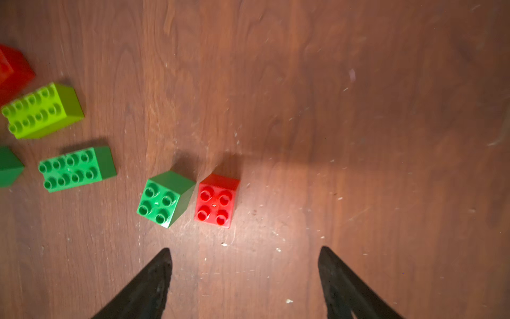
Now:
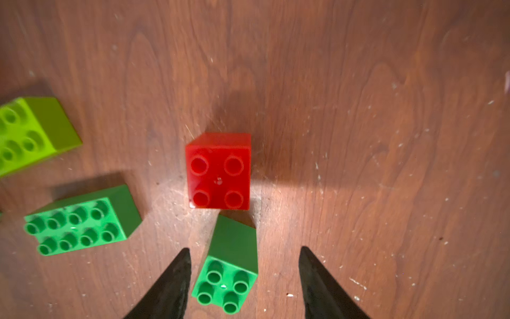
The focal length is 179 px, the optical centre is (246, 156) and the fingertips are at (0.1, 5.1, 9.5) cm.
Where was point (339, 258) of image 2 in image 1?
[260, 210]
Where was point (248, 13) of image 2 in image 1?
[187, 38]
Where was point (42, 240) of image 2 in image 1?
[47, 178]
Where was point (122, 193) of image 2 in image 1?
[105, 152]
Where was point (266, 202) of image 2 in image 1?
[202, 161]
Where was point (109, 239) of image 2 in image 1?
[90, 177]
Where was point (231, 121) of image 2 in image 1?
[178, 102]
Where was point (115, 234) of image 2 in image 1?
[95, 174]
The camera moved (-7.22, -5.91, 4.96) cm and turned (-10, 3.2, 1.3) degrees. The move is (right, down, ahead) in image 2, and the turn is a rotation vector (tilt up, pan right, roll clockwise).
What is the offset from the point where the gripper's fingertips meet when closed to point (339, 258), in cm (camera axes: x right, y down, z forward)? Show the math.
Same point in image 1: (260, 210)
Lens distortion: small
Corrected for the turn = (260, 210) rotated by (10, -3.2, -1.3) degrees = (250, 177)
Shift in x = 250 - 339 = -89 px
Pixels from centre = 250 - 246 = 4 px
Depth = (focal length * move right - pixels from centre * move ahead) / shift = (179 * (-7.22) - 4 * 4.96) / (-89) = (-1292.38 - 19.84) / (-89) = -1312.22 / (-89) = 14.7 cm
Right of the camera ≈ 7.7 cm
Down from the camera ≈ 7.8 cm
From the fingertips = (right, down, depth) - fingertips = (7.7, 7.8, 14.7) - (0.1, 5.1, 9.5) = (7.6, 2.7, 5.2) cm
Between the fingers? no
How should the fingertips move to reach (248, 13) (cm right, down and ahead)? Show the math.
Same point in image 1: (187, 38)
Lens distortion: small
Corrected for the turn = (187, 38) rotated by (10, -3.2, -1.3) degrees = (162, -15)
Shift in x = 162 - 248 = -86 px
Pixels from centre = 162 - 246 = -84 px
Depth = (focal length * move right - pixels from centre * move ahead) / shift = (179 * (-7.22) - (-84) * 4.96) / (-86) = (-1292.38 - (-416.64)) / (-86) = -875.74 / (-86) = 10.2 cm
Right of the camera ≈ 0.1 cm
Down from the camera ≈ -7.6 cm
From the fingertips = (right, down, depth) - fingertips = (0.1, -7.6, 10.2) - (0.1, 5.1, 9.5) = (0.0, -12.7, 0.7) cm
Between the fingers? no
